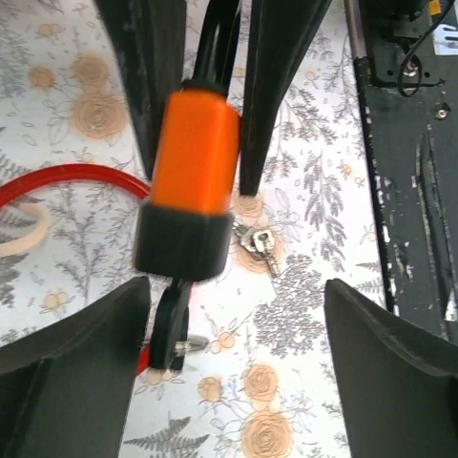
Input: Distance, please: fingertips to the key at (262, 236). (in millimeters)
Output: 195 millimeters
